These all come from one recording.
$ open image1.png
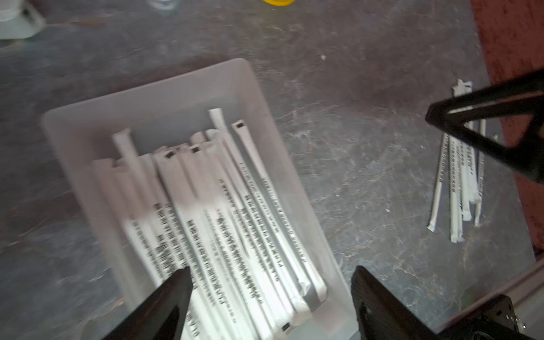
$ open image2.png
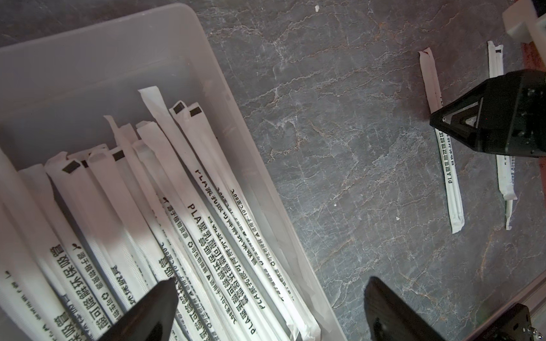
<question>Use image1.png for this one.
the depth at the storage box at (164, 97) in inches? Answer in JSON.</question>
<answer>{"value_in": 7.9}</answer>
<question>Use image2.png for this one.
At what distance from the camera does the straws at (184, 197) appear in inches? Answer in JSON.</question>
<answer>{"value_in": 6.7}</answer>
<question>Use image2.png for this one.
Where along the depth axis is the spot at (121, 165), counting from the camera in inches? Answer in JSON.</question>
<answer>{"value_in": 6.0}</answer>
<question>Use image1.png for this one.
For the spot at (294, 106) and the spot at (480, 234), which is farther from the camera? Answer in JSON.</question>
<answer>{"value": "spot at (480, 234)"}</answer>
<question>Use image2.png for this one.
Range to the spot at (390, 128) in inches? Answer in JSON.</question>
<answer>{"value_in": 10.9}</answer>
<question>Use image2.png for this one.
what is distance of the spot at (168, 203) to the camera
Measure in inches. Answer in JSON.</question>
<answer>{"value_in": 6.5}</answer>
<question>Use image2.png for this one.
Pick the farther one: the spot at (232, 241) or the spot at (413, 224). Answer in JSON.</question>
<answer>{"value": "spot at (413, 224)"}</answer>
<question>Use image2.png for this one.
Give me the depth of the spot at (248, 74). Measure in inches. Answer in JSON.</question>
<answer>{"value_in": 8.1}</answer>
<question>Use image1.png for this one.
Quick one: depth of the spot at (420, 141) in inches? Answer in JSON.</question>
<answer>{"value_in": 13.8}</answer>
